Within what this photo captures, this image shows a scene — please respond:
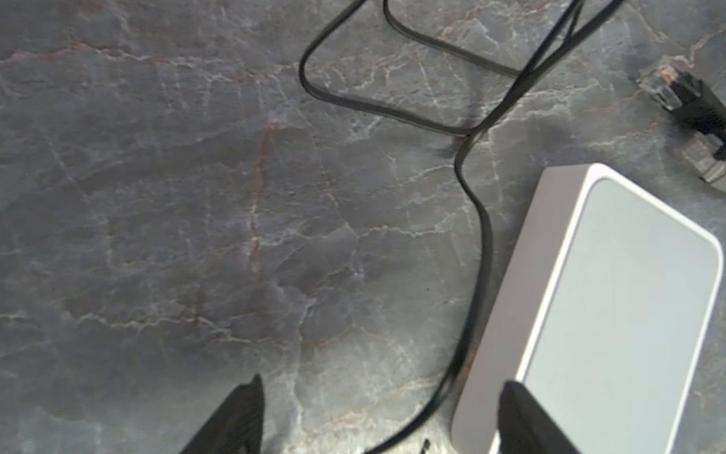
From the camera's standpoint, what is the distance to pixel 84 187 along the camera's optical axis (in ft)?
0.36

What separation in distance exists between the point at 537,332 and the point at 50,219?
14.3 centimetres

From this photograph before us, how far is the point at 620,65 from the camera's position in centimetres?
15.4

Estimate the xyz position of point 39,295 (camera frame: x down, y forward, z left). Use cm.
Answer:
(1.6, 11.1, 8.6)

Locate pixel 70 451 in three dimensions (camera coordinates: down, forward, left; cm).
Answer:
(5.6, 11.6, 7.9)

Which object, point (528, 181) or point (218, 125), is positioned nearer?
point (218, 125)

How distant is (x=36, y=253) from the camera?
0.11 meters

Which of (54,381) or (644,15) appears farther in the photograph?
(644,15)

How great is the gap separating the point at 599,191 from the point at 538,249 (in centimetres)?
2.6

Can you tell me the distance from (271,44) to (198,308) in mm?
78

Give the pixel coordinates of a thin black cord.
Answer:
[487, 239]

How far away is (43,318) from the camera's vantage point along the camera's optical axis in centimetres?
11.2

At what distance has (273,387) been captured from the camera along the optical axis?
0.423 ft

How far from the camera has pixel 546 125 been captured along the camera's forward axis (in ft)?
0.48

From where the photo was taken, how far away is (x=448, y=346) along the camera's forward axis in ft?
0.47

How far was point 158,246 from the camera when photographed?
0.12 meters

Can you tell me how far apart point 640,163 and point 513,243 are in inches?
2.67

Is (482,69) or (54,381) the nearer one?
(54,381)
